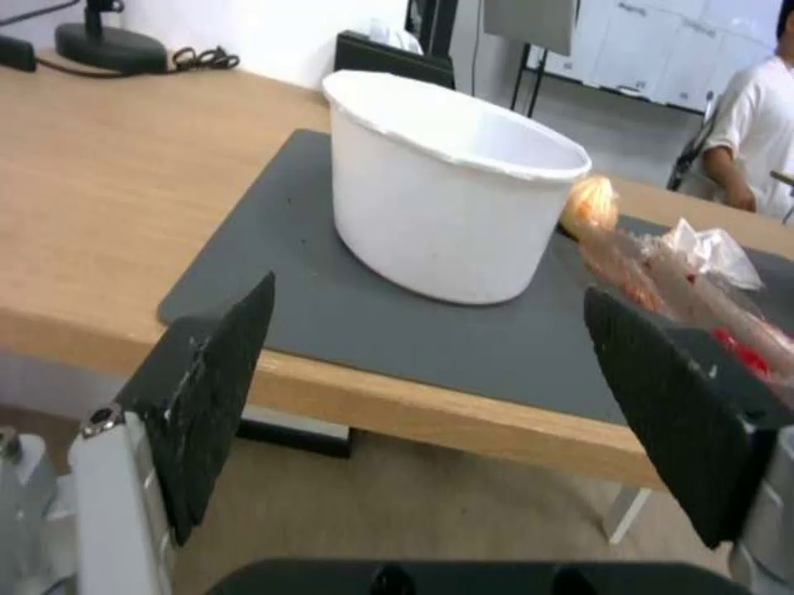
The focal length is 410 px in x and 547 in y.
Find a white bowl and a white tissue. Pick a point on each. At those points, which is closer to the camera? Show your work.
White bowl: at (453, 184), depth: about 27.6 cm
White tissue: at (710, 250), depth: about 49.3 cm
Comparison: 27.6 < 49.3
Answer: white bowl
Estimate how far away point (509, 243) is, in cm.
30.9
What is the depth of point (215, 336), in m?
0.093
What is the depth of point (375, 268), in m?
0.331
